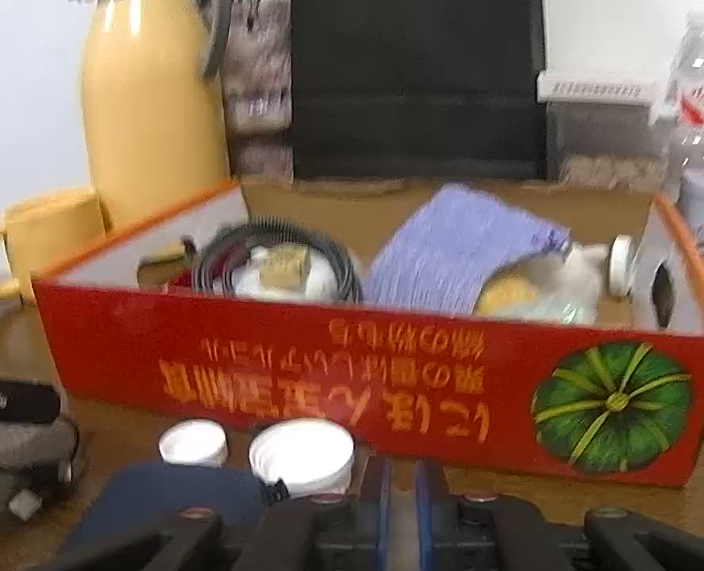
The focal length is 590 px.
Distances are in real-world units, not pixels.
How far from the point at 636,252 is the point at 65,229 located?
0.444 m

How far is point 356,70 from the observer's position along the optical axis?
557 mm

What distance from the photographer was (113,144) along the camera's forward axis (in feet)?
1.609

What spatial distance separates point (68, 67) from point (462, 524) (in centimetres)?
97.0

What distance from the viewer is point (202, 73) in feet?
1.618

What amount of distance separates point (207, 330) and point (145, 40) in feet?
1.149

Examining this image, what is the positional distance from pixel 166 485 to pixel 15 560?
8.3 cm

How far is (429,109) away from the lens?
535mm

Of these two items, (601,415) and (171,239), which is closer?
(601,415)

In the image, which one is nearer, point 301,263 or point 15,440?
point 15,440

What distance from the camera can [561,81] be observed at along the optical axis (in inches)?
17.24

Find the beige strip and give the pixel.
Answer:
(402, 523)

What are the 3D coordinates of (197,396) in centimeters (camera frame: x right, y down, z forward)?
(-7.3, 5.1, 26.7)

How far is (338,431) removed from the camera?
235mm

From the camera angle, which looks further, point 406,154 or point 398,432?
point 406,154

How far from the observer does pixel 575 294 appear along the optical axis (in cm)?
32.6

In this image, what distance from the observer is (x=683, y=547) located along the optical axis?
0.222 ft

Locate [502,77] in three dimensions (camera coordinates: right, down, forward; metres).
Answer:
(0.130, -0.187, 0.493)
